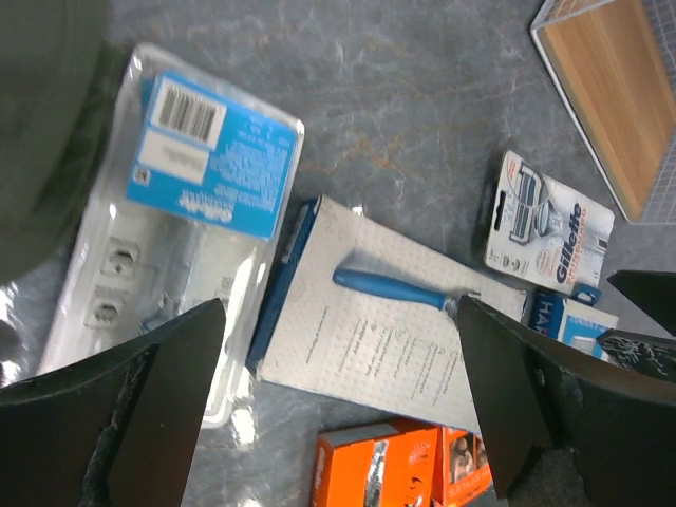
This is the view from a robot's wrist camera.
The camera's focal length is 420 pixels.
After a top-bottom mirror of this image, would the Gillette blister pack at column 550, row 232 sit in the right or left half? -> right
In a top-bottom mirrored copy of this photo, which side shows the Gillette blister pack, left or right? -> right
